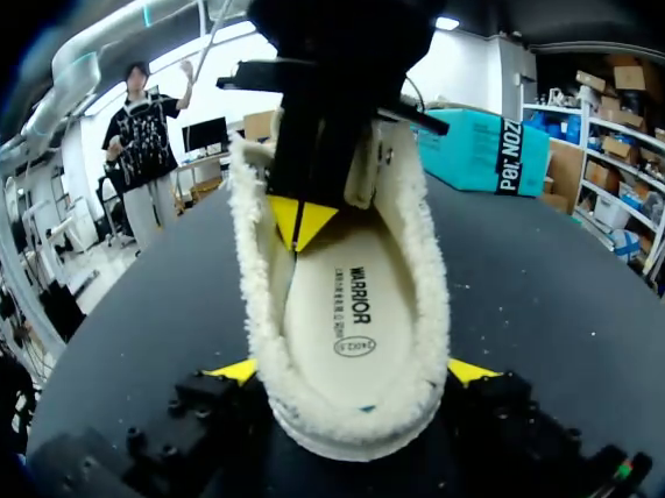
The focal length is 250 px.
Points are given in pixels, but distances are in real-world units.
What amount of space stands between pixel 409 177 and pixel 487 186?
1.206 ft

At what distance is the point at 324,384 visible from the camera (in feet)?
0.227

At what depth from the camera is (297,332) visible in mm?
90

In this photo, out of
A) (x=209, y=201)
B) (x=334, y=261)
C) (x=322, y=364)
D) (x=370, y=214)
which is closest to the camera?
(x=322, y=364)

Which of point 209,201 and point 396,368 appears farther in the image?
point 209,201

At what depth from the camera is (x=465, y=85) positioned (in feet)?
8.621

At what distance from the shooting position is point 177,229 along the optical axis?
316 millimetres

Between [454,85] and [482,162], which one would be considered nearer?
[482,162]

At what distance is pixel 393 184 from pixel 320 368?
9.0 cm

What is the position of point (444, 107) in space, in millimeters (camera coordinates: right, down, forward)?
(801, -1082, 1466)

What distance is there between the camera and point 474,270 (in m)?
0.173

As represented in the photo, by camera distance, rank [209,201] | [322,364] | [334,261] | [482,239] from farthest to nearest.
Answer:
[209,201]
[482,239]
[334,261]
[322,364]

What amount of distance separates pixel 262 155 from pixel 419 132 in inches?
20.14

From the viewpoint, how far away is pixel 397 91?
0.351ft

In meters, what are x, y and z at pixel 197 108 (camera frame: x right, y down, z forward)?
(-1.877, -1.954, 2.575)

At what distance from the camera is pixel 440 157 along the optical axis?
0.429m

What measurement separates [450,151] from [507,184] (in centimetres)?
12.7

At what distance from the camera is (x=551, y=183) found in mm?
1315

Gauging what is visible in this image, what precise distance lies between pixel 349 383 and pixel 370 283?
50 millimetres

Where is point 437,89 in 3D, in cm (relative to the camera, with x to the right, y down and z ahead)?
(141.7, -233.0, 270.2)

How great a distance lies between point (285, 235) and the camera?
0.473 ft

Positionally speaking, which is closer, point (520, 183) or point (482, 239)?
point (482, 239)

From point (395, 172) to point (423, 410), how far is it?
0.103 meters
